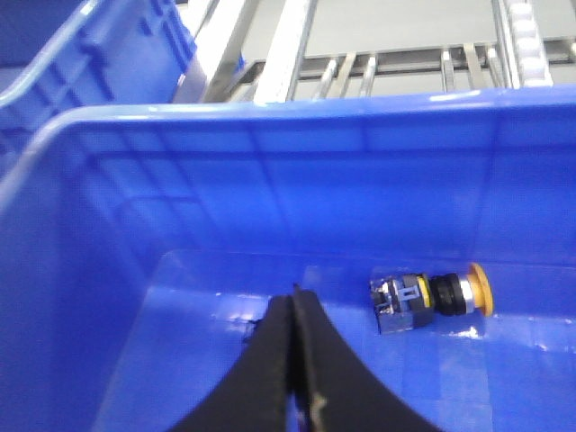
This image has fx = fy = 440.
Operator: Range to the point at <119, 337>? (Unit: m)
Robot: 0.346 meters
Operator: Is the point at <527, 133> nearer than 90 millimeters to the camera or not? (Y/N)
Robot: N
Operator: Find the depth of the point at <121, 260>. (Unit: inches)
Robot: 13.8 inches
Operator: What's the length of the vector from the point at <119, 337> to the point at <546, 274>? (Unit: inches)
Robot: 12.7 inches
